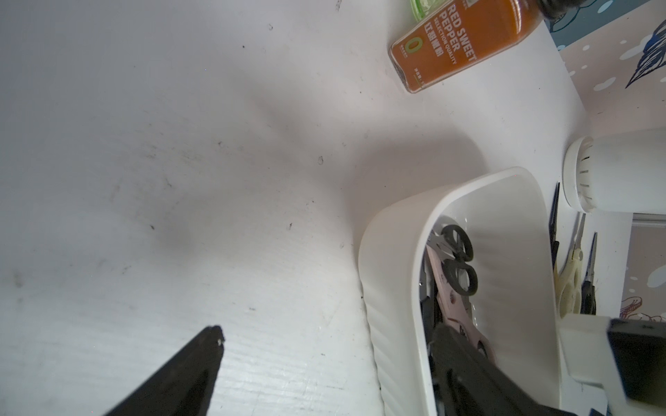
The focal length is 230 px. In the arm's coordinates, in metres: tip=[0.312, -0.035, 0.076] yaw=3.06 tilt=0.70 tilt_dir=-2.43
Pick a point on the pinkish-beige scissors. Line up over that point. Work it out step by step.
Pinkish-beige scissors: pixel (448, 292)
Going straight down, the gripper lands at: (278, 287)
Offset right in the image: about 0.129 m
Offset up in the image: about -0.016 m
Image right, in the arm's axes = (cos(yaw), sin(yaw)) = (cos(3.06), sin(3.06)) = (-0.997, 0.082)
Image up, in the arm's axes = (-sin(yaw), cos(yaw)) = (-0.082, -0.997)
Move = offset right * image right + offset up * image up = 0.129 * (-0.997, 0.082) + (-0.016) * (-0.082, -0.997) = (-0.127, 0.027) m
Target = tip + move = (0.312, -0.035) + (-0.127, 0.027) = (0.185, -0.008) m
Length of the move = sqrt((-0.127)^2 + 0.027^2) = 0.130 m
Lined up to begin with (within 0.02 m)? 0.130 >= 0.02, so no
